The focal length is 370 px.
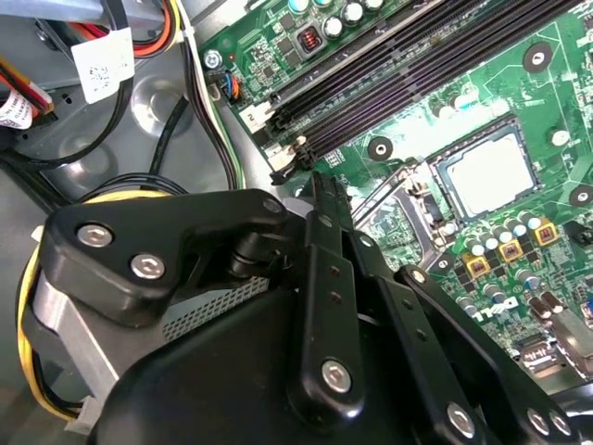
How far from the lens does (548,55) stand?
154mm

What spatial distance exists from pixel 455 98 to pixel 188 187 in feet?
0.45

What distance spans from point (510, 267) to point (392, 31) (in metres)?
0.14

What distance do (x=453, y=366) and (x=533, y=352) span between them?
0.16 m

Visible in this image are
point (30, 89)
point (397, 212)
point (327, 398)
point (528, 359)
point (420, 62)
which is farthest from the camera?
point (528, 359)

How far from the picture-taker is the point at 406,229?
192 mm

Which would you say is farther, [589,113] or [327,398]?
[589,113]

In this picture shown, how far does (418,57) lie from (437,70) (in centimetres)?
1.0

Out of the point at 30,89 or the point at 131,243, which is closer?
the point at 131,243

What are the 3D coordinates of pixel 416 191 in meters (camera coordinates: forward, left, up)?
(0.180, -0.060, 0.014)

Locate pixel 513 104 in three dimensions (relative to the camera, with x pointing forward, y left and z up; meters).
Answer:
(0.163, -0.098, 0.052)

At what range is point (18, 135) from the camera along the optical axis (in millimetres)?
175

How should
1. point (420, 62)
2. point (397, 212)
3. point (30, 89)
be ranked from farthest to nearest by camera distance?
point (397, 212) → point (420, 62) → point (30, 89)

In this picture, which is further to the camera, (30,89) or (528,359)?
(528,359)

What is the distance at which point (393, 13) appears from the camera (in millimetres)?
143

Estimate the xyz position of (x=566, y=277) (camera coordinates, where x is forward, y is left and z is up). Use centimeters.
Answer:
(20.2, -15.1, -3.2)

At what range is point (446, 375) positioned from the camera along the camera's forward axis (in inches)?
3.01

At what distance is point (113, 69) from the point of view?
0.306ft

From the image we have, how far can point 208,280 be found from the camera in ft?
0.35

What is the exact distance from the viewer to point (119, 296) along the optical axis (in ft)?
0.22

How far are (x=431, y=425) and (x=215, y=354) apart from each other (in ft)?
0.13

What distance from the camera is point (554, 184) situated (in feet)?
0.59
